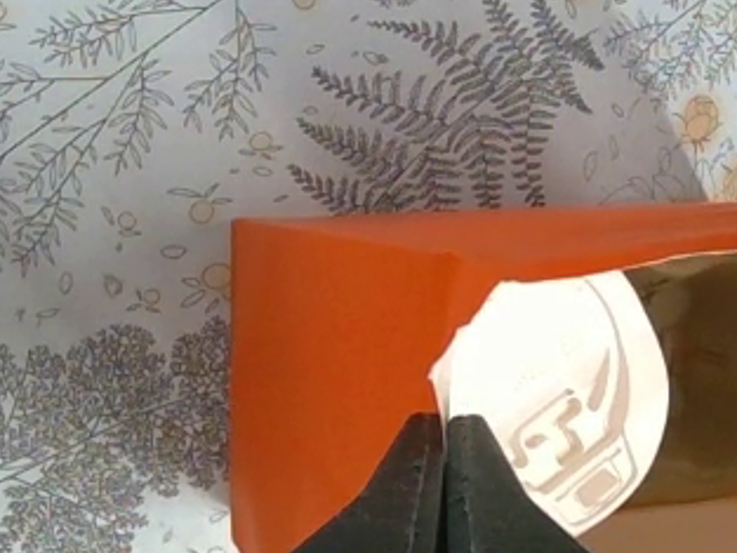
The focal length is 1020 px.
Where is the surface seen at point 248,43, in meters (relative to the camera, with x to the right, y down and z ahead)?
(-0.043, -0.086, 0.380)

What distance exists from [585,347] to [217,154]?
17.8 centimetres

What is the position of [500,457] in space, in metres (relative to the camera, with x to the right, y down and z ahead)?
(0.016, 0.022, 0.122)

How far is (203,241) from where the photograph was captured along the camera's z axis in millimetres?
380

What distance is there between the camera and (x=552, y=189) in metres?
0.410

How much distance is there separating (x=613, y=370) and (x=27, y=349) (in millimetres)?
213

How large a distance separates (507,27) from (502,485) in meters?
0.320

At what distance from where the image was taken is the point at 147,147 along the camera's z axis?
37.4 centimetres

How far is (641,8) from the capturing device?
415 mm

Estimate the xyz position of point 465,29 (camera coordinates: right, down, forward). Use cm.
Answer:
(3.9, -9.7, 39.8)

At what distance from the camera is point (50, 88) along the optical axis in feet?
1.200

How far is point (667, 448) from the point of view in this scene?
377 millimetres

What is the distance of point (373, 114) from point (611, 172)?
10.3 cm

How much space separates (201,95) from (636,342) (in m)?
0.193

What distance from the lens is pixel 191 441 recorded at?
38.3 cm

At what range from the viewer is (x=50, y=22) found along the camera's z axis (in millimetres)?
365

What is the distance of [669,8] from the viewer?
1.372ft

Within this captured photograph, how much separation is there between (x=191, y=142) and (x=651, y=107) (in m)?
0.188
